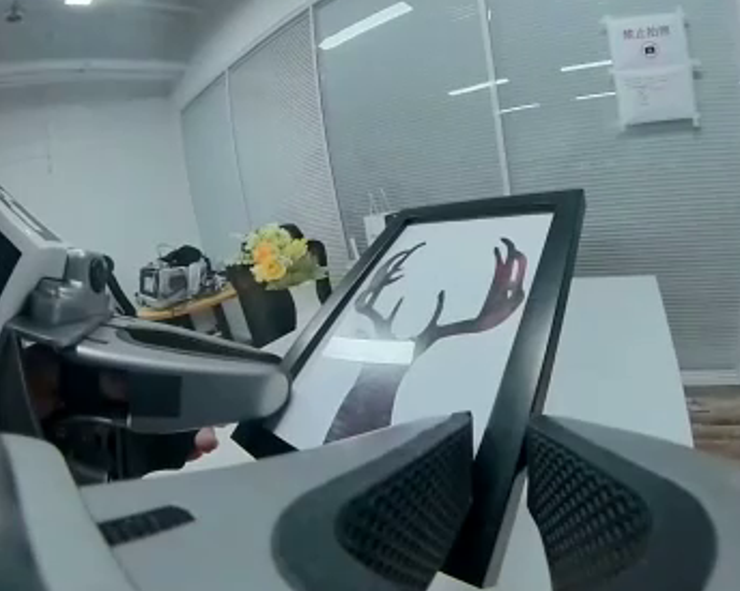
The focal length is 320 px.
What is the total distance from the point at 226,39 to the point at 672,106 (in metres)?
3.507

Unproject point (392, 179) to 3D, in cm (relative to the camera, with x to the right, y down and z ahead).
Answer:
(10.4, -65.8, 181.6)

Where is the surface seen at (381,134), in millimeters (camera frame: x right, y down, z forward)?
(24, -911, 1767)

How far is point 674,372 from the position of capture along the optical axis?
0.357m

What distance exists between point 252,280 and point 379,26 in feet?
5.039

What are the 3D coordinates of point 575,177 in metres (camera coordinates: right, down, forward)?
(0.871, -0.528, 1.163)

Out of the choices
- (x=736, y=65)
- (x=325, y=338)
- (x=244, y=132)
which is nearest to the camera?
(x=325, y=338)

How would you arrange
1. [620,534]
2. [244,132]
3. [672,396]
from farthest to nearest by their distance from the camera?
[244,132] → [672,396] → [620,534]

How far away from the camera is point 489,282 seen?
0.475 ft

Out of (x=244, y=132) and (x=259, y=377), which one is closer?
(x=259, y=377)

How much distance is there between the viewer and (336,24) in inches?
68.48

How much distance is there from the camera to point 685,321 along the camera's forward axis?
1.015 m

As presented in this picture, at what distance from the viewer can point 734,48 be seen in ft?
1.633

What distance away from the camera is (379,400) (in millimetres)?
151

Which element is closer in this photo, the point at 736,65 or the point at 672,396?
the point at 672,396

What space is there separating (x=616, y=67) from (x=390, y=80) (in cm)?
118.3

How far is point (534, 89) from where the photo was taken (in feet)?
3.749

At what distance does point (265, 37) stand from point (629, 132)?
2.629 metres

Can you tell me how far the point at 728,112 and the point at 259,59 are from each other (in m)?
3.072

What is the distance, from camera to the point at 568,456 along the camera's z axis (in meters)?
0.074

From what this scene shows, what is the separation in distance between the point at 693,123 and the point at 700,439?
134.7 centimetres

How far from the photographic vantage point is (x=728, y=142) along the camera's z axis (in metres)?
0.662

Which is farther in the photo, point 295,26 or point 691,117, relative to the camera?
point 295,26
